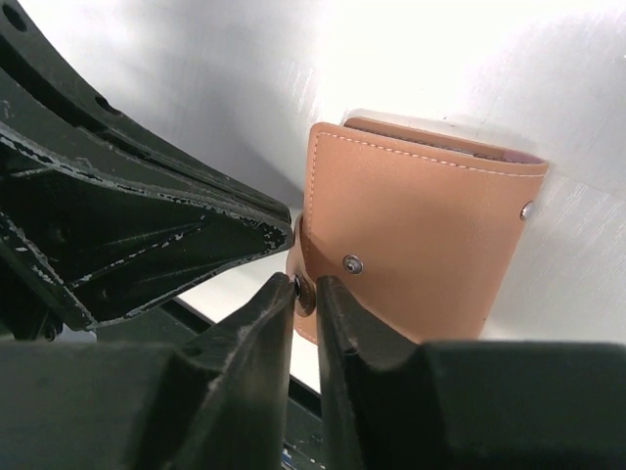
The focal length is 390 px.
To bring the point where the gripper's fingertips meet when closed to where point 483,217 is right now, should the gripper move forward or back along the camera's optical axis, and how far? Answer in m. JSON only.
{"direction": "back", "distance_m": 0.023}

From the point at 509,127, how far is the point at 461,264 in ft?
0.160

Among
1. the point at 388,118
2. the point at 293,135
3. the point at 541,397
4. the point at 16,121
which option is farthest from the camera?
the point at 293,135

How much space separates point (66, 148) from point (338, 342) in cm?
9.0

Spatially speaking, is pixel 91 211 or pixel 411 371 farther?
pixel 91 211

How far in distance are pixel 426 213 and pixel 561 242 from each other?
4.9 cm

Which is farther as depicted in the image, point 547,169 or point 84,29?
point 84,29

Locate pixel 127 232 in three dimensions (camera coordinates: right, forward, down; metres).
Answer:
(-0.063, 0.131, 0.000)

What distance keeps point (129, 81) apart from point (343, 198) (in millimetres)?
135

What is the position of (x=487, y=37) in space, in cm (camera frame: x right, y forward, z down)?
(5.5, 11.9, -6.1)

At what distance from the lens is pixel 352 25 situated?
13.6 centimetres

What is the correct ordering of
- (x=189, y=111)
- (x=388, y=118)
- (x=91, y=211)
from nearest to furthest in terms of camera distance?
(x=91, y=211) < (x=388, y=118) < (x=189, y=111)

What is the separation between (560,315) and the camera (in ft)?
0.470

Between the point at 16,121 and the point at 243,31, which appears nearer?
the point at 16,121

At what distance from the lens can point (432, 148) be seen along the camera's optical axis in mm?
125

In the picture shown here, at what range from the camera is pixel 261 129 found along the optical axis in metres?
0.172

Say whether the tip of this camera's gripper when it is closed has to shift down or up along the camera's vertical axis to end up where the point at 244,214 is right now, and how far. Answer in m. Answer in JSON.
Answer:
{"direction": "up", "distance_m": 0.025}

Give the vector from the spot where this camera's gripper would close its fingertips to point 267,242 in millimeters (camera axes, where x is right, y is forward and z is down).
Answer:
(-14, 2, -15)

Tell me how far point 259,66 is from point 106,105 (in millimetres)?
62

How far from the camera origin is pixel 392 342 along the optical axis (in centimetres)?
7.9

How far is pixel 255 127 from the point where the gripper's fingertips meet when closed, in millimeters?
73

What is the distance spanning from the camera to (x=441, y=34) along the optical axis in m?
0.125

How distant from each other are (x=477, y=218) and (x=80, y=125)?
129mm

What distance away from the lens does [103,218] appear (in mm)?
126

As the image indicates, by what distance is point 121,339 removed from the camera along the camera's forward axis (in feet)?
1.032

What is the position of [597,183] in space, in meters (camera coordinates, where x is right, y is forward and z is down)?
(0.091, 0.121, -0.015)

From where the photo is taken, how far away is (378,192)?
13.8 cm
